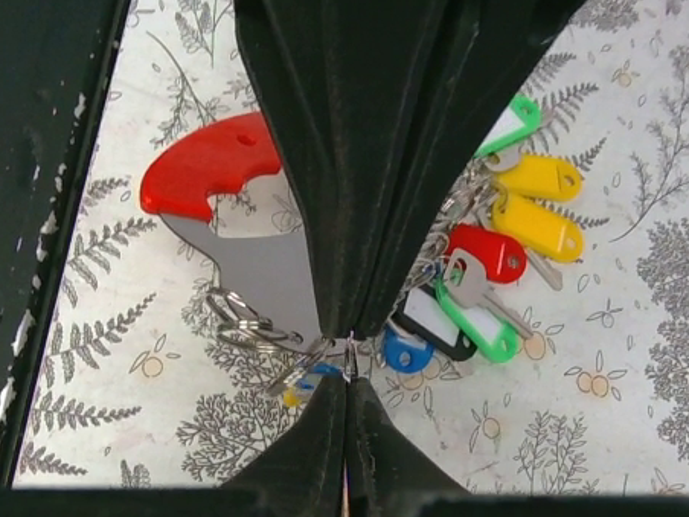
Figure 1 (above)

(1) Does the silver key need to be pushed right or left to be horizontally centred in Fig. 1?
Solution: Left.
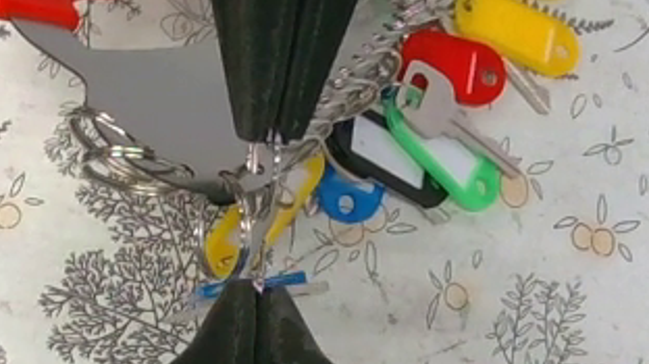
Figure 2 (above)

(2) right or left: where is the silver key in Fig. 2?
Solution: Right.
